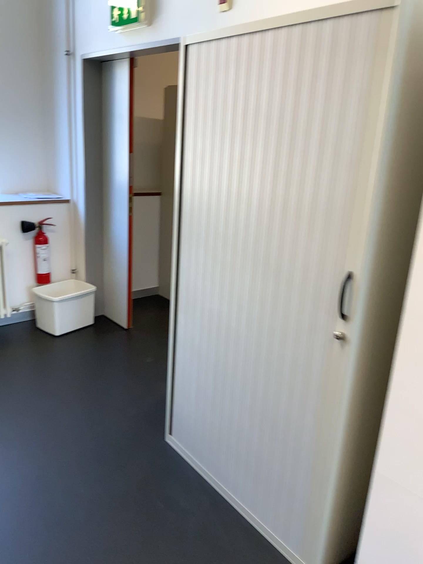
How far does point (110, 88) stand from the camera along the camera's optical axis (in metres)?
3.42

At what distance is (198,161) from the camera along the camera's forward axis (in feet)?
6.31

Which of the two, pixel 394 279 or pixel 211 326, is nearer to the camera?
pixel 394 279

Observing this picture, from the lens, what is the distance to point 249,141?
1.66 m

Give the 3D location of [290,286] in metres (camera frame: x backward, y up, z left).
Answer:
(-1.58, -0.04, -0.27)

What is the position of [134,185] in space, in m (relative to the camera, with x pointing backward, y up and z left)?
(-4.40, 0.85, 0.71)

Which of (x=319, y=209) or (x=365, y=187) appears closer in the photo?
(x=365, y=187)

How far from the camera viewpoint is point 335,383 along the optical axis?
147cm

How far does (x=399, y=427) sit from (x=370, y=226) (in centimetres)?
58

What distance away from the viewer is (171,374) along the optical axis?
7.58ft

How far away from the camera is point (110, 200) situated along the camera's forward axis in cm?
362

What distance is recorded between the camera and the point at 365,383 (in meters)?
1.55

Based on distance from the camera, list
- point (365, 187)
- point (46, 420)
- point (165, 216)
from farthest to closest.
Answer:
point (165, 216) → point (46, 420) → point (365, 187)

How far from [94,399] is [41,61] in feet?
9.16

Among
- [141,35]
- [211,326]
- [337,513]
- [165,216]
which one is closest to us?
[337,513]

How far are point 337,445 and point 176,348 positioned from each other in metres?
0.93

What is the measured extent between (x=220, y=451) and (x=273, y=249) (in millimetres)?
972

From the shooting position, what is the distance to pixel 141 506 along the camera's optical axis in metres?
1.98

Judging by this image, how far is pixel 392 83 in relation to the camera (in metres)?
1.20

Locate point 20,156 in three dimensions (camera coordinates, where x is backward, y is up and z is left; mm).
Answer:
(-3900, 990, 1583)

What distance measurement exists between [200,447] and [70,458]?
633 millimetres

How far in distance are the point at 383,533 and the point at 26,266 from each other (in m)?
3.15

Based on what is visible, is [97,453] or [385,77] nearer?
[385,77]
